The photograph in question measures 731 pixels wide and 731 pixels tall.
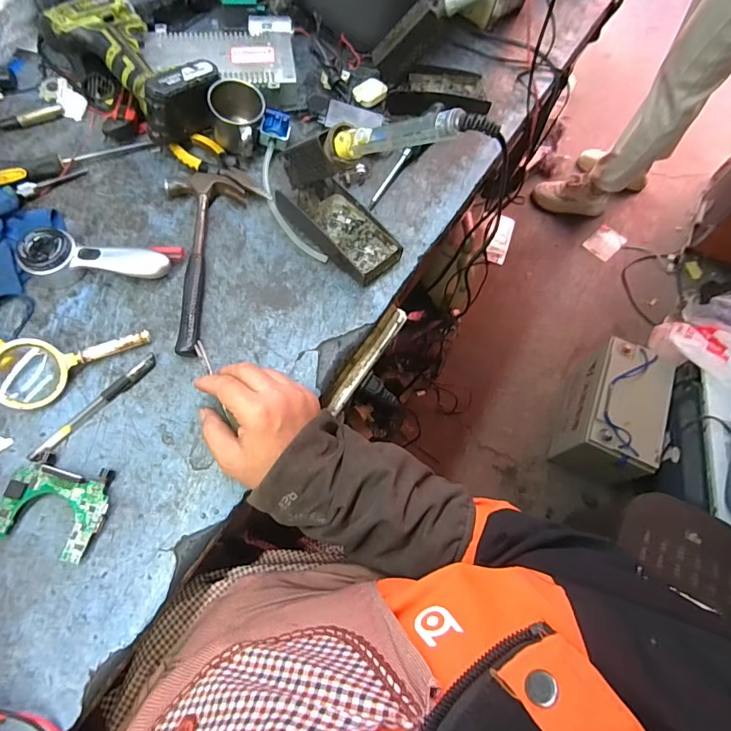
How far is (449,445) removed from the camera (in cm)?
131.0

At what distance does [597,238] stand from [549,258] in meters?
0.23

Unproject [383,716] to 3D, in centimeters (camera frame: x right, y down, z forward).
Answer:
(0.8, 16.3, 20.9)

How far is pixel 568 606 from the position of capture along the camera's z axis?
236 mm

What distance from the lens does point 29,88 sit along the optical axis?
0.62m

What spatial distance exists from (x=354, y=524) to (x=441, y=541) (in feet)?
0.26

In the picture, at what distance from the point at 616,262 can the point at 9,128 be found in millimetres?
1804

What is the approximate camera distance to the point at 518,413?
4.643 feet

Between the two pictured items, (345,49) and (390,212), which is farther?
(345,49)

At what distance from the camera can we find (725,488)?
104.9 cm

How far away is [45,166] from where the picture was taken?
0.54 m

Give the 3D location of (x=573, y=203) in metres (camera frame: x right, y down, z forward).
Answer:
(0.773, -0.606, 1.720)

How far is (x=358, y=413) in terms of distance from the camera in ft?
4.13

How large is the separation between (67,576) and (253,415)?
8.52 inches

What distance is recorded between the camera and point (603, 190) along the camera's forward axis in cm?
165.3

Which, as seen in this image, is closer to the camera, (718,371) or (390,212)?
(390,212)

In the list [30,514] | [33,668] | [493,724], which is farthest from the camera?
[30,514]

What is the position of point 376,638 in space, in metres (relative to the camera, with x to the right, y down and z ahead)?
(0.006, 0.158, 0.261)

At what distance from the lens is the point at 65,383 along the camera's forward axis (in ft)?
1.43

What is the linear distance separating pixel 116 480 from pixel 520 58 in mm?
884

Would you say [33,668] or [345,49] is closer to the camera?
[33,668]

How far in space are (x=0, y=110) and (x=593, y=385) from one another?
4.527 feet

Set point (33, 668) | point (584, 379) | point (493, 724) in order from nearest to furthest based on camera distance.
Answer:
point (493, 724) → point (33, 668) → point (584, 379)
